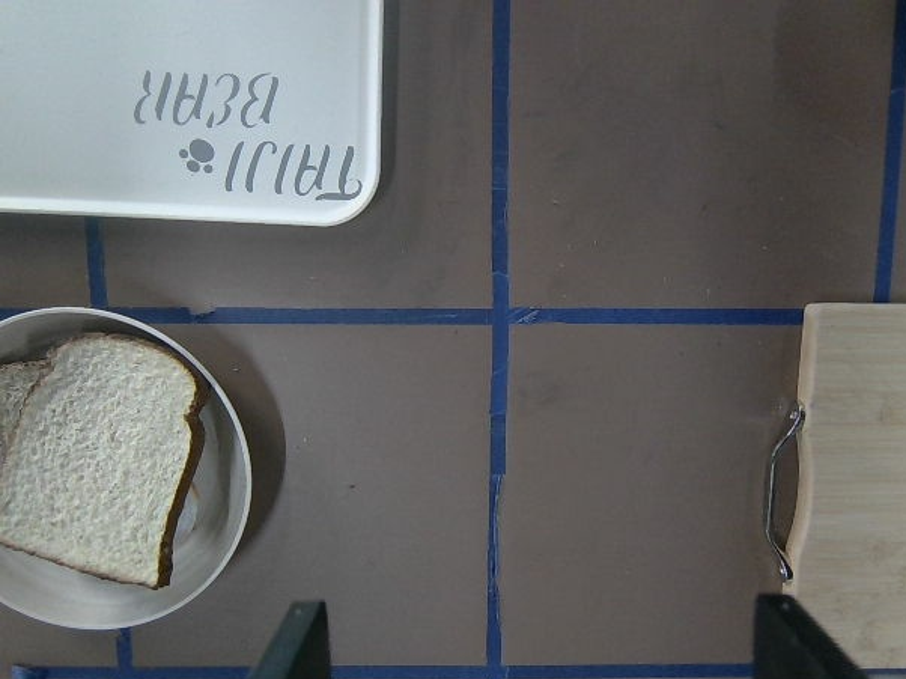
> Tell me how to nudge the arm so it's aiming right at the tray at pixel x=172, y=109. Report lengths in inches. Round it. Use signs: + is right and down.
(-8, -7)
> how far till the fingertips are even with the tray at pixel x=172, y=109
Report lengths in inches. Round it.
10
